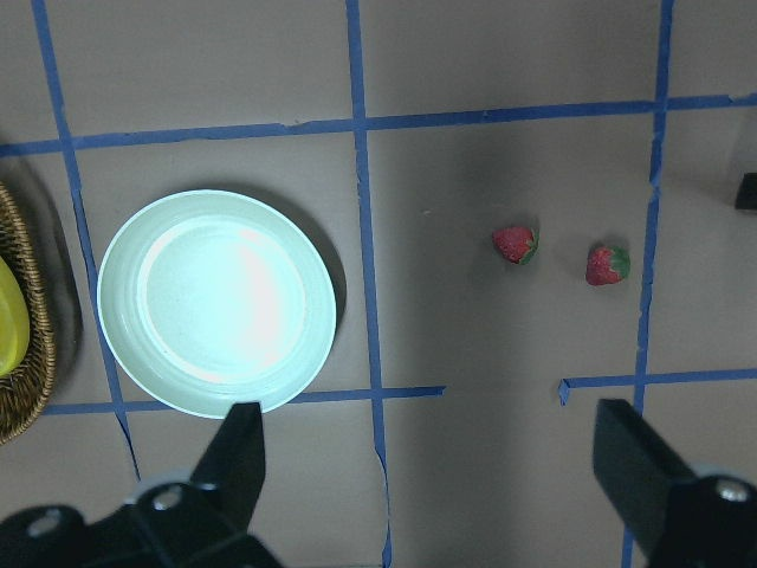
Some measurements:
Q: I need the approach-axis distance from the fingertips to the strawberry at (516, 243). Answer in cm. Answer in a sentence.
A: That'd be 29 centimetres.
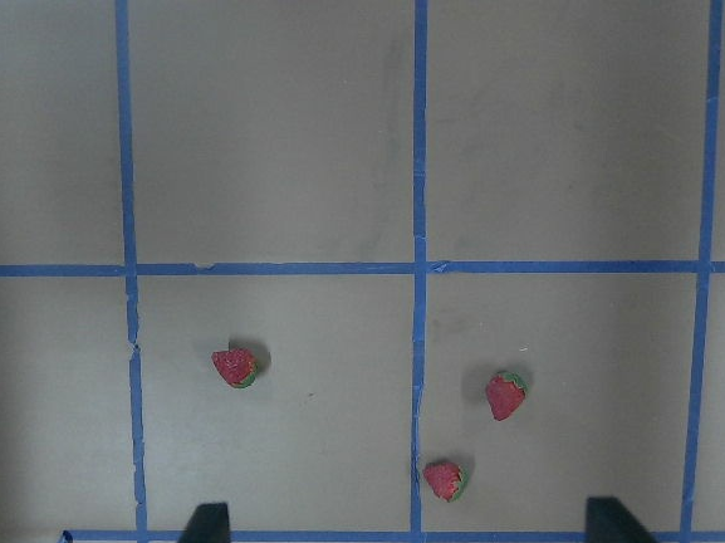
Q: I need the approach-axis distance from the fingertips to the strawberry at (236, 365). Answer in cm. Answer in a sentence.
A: That'd be 31 centimetres.
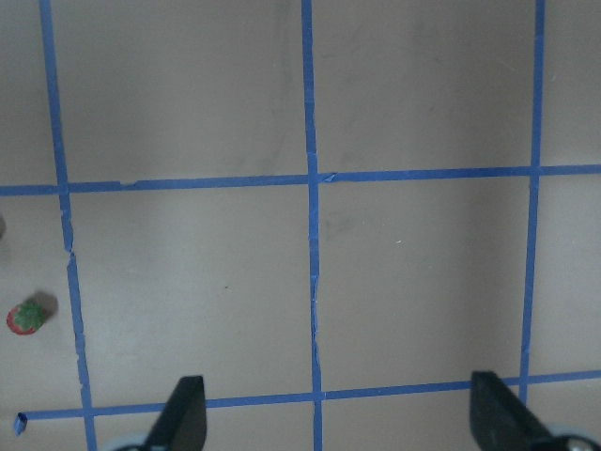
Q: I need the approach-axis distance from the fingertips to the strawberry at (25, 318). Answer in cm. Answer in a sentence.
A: That'd be 24 centimetres.
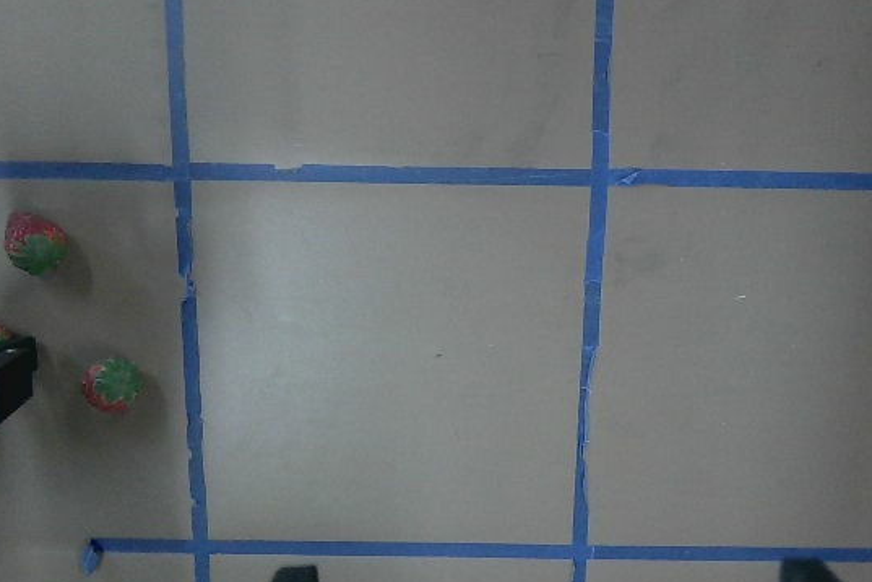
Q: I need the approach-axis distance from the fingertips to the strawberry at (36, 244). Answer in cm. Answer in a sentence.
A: That'd be 27 centimetres.
